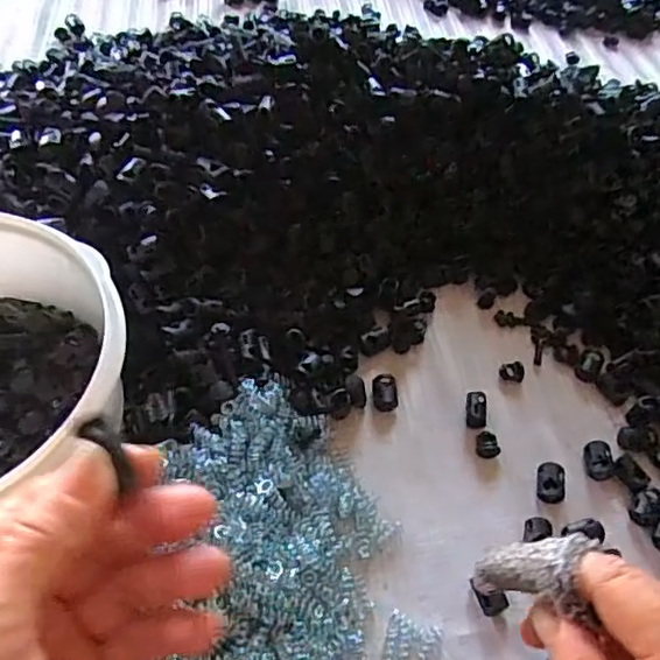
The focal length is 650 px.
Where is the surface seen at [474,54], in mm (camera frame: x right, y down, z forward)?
(100, -191, 452)

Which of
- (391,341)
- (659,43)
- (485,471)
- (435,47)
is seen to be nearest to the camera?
(485,471)

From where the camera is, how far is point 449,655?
0.991ft

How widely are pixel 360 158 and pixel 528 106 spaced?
0.12 metres

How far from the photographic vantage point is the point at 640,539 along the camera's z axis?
34.4 centimetres

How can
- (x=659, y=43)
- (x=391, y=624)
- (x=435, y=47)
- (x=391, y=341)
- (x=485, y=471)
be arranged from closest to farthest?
(x=391, y=624)
(x=485, y=471)
(x=391, y=341)
(x=435, y=47)
(x=659, y=43)

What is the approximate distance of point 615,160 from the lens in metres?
0.43

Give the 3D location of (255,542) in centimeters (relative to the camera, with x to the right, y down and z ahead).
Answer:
(-3.4, 9.8, 30.1)

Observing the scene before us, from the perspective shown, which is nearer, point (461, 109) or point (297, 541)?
point (297, 541)

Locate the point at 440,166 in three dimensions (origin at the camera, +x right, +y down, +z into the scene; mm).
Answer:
(74, -110, 438)

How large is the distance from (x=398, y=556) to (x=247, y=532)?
7.9cm

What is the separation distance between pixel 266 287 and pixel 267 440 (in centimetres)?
9.9

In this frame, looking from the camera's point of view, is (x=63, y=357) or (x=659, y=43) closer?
(x=63, y=357)

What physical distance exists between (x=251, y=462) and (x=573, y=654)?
164mm

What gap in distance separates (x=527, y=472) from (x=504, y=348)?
0.274 ft

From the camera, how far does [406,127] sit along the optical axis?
17.02 inches

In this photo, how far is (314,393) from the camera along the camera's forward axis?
36.8cm

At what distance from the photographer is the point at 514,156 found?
1.443 feet

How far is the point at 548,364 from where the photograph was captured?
40.7cm

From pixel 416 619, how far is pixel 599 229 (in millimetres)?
274

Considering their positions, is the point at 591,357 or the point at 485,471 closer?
the point at 485,471

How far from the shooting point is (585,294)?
424 millimetres

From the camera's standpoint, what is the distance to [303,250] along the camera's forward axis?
40.3 centimetres
